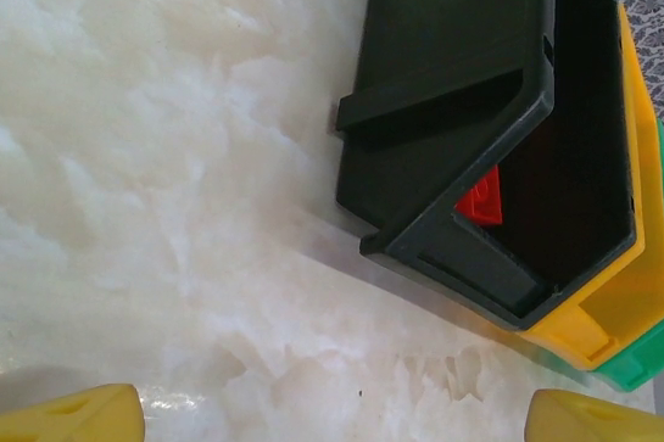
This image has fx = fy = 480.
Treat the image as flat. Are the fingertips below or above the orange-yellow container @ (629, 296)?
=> In the image, the fingertips are below the orange-yellow container @ (629, 296).
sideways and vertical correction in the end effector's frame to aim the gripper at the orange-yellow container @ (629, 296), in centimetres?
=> Shift 18.7cm right and 9.5cm down.
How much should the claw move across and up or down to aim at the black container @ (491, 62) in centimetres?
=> 4.6cm right and 5.6cm up, roughly.
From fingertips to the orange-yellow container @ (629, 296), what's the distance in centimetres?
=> It's 28.1cm.
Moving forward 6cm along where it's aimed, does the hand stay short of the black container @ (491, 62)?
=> yes
